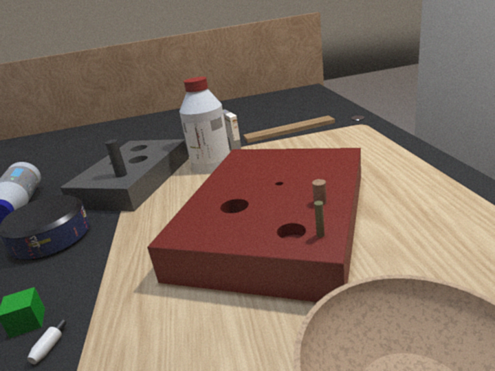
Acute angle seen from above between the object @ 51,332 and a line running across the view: 78°
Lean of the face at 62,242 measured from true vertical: 0°
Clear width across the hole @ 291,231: 2.4 cm
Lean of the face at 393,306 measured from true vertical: 41°
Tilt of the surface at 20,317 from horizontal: 90°
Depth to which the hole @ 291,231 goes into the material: 1.2 cm
